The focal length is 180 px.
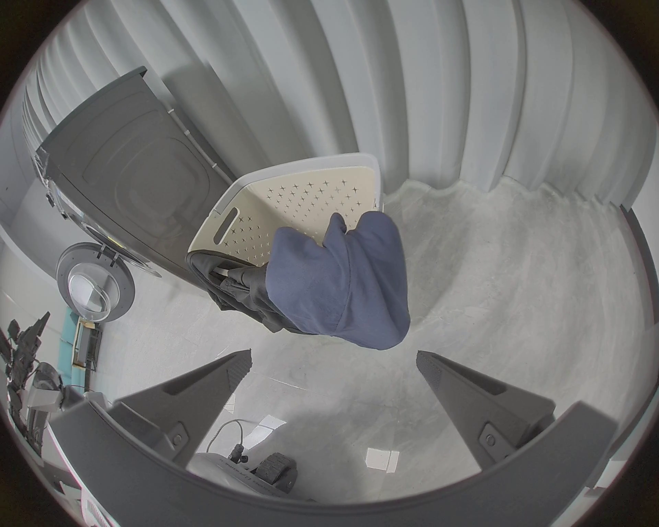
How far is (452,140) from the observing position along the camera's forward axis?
17.02 inches

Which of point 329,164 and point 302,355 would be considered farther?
point 302,355

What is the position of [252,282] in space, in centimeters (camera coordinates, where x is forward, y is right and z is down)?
(25.3, -11.5, 2.9)

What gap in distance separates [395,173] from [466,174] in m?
0.29

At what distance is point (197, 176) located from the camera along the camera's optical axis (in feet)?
1.56

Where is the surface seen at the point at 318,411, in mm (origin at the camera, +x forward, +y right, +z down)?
(397, -30, 401)

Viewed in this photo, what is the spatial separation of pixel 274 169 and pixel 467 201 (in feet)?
2.25

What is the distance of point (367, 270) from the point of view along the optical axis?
0.540ft

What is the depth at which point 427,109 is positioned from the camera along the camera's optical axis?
37.9 centimetres

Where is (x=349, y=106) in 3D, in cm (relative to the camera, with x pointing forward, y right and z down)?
(44.4, 6.3, -49.1)

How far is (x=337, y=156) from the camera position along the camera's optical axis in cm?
30.9

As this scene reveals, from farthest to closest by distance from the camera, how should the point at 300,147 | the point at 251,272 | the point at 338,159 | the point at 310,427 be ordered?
the point at 300,147, the point at 310,427, the point at 338,159, the point at 251,272

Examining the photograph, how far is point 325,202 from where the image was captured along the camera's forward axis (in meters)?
0.42

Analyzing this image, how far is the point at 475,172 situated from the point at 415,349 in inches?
25.82

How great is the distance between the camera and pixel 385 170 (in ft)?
1.92

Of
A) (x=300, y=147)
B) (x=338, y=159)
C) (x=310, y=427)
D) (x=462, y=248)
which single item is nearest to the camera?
(x=338, y=159)

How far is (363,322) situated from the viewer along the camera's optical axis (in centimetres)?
19.7

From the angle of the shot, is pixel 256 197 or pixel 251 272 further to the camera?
pixel 256 197

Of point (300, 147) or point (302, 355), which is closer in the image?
point (302, 355)

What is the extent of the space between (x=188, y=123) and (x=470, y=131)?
94.8cm

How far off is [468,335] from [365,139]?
2.197ft

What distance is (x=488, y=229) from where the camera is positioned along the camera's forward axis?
1.582 ft

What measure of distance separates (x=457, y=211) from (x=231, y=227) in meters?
0.74
